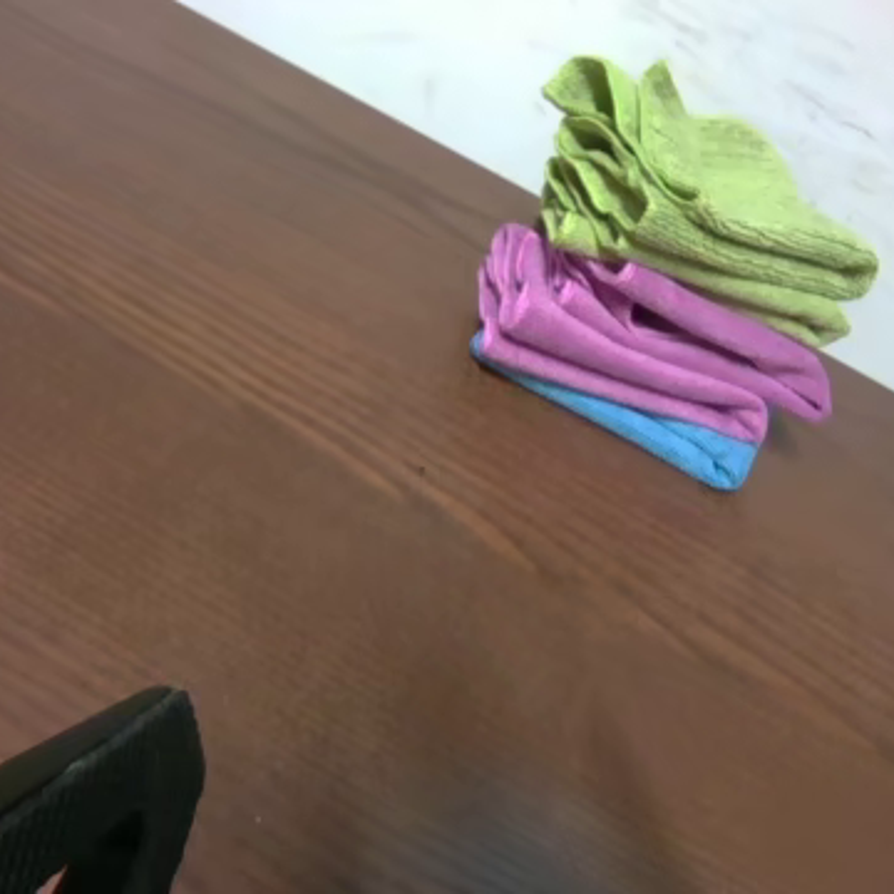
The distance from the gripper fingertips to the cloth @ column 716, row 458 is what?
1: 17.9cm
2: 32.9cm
2

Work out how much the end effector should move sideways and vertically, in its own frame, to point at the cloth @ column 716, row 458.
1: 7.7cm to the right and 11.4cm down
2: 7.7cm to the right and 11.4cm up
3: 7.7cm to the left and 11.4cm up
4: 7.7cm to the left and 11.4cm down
1

